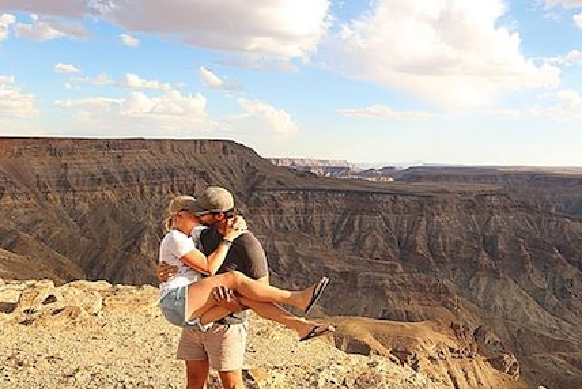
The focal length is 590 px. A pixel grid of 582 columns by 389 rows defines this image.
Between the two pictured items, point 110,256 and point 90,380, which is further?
point 110,256

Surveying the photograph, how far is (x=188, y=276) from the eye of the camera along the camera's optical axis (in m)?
4.68

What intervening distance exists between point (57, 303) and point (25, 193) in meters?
77.0

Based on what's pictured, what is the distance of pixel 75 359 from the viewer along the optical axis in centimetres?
800

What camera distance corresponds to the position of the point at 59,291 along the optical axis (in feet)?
38.1

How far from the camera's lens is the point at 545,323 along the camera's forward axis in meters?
68.5

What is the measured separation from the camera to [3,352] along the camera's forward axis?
26.3 ft

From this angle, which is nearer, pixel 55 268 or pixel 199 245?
pixel 199 245

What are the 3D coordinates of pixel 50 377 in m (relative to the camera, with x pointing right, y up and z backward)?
(-2.75, -2.16, -7.20)

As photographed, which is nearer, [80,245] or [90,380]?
[90,380]

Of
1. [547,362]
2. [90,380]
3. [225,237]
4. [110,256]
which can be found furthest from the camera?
[110,256]

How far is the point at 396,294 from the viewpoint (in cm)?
6122

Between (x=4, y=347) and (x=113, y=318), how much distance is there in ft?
6.78

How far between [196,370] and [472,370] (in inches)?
1345

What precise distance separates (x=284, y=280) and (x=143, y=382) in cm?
6349

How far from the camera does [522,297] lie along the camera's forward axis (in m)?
73.7

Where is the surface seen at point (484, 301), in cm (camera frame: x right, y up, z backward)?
(2545, -1407, -7392)

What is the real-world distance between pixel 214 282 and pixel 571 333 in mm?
72607

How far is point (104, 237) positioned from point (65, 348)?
73067 millimetres

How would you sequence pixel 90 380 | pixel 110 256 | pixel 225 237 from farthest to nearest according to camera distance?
pixel 110 256
pixel 90 380
pixel 225 237

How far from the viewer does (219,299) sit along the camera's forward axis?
473 cm

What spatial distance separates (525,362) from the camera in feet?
149

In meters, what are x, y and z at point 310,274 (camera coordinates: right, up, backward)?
(2.60, -9.85, -71.84)
